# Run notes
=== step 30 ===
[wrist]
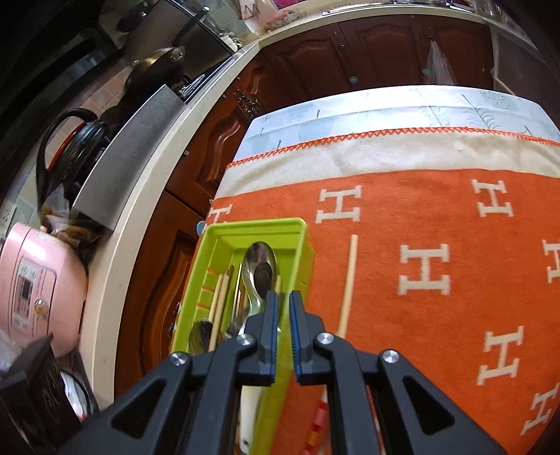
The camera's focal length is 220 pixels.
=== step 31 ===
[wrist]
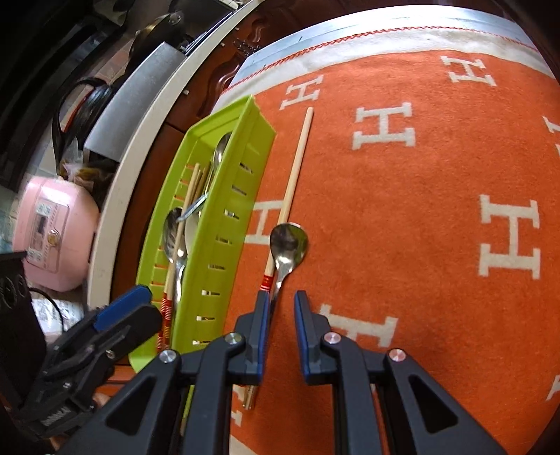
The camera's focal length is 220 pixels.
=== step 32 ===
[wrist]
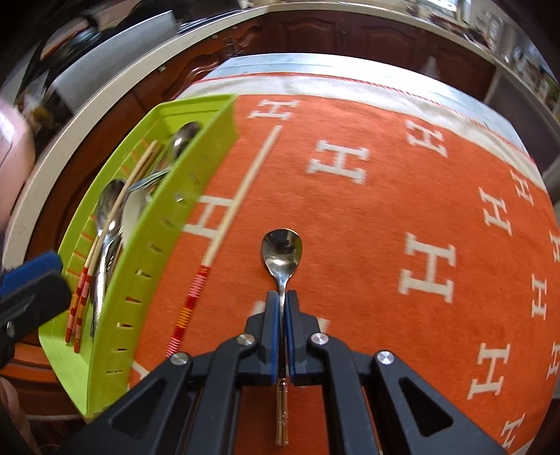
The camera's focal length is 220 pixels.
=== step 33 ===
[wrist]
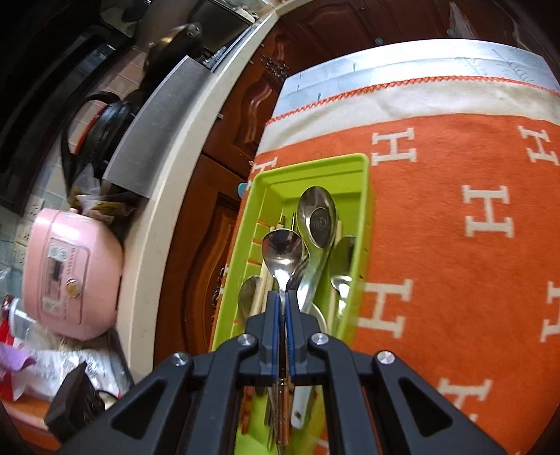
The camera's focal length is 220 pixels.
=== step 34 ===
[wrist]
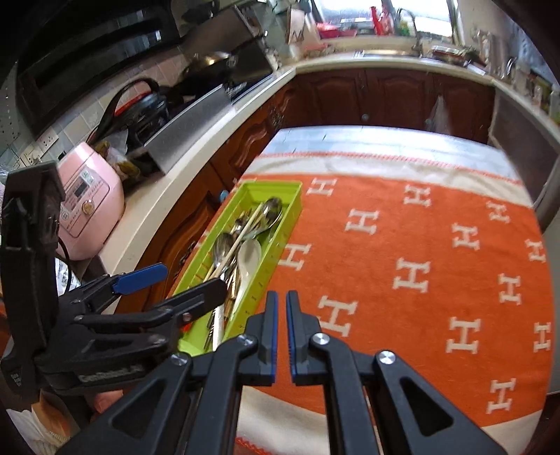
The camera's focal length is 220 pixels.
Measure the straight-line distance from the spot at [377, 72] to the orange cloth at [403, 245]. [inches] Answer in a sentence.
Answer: The spot at [377, 72] and the orange cloth at [403, 245] are 38 inches apart.
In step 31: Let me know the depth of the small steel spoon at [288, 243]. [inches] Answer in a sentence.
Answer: From the lens, the small steel spoon at [288, 243] is about 5 inches away.
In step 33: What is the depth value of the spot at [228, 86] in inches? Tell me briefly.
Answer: The spot at [228, 86] is at a depth of 13 inches.
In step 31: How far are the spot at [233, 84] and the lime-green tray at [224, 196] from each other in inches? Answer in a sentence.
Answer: The spot at [233, 84] and the lime-green tray at [224, 196] are 12 inches apart.
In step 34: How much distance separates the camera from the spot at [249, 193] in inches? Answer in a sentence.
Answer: In camera coordinates, the spot at [249, 193] has a depth of 15 inches.
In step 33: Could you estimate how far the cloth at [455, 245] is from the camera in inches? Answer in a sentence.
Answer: The distance from the camera to the cloth at [455, 245] is 5 inches.
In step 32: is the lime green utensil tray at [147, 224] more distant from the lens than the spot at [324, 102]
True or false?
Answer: false
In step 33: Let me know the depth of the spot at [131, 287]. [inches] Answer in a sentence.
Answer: The camera is separated from the spot at [131, 287] by 10 inches.
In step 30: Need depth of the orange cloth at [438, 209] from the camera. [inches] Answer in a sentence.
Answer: The z-distance from the camera to the orange cloth at [438, 209] is 6 inches.
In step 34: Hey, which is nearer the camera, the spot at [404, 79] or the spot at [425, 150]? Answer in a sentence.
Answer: Weighing the spot at [404, 79] against the spot at [425, 150] for camera distance, the nearer is the spot at [425, 150].
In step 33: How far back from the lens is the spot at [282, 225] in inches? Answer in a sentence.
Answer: The spot at [282, 225] lies at roughly 9 inches from the camera.
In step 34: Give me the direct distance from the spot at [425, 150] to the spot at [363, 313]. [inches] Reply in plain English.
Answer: Straight-line distance, the spot at [425, 150] to the spot at [363, 313]: 15 inches.
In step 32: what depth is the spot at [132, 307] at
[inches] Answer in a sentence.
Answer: Along the camera's viewing axis, the spot at [132, 307] is 5 inches out.
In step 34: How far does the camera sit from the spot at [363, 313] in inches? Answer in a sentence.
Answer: In camera coordinates, the spot at [363, 313] has a depth of 9 inches.
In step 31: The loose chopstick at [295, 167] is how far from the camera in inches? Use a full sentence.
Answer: The camera's distance to the loose chopstick at [295, 167] comes out to 6 inches.
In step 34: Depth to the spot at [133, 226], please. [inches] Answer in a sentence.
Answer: The spot at [133, 226] has a depth from the camera of 13 inches.
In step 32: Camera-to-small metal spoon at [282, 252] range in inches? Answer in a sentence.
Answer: The estimated depth of the small metal spoon at [282, 252] from the camera is 5 inches.
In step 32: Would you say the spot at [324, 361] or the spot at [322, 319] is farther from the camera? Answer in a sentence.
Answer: Comparing how far the spot at [324, 361] and the spot at [322, 319] are from the camera, the farther is the spot at [322, 319].
